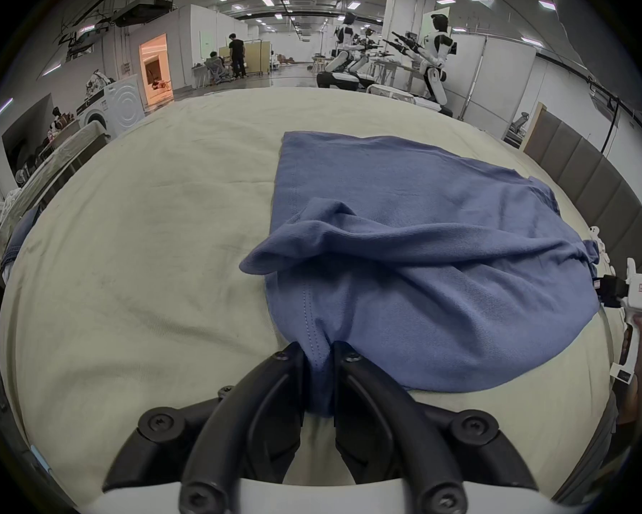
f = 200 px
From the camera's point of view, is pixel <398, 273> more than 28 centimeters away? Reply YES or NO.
NO
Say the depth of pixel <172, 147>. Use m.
I'd say 0.241 meters.
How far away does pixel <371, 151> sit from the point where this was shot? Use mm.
It's about 230 millimeters away.
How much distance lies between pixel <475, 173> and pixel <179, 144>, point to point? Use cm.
~51.9 centimeters
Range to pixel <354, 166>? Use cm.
Roughly 20.6 centimeters.
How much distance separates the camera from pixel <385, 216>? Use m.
It's about 0.194 meters away.
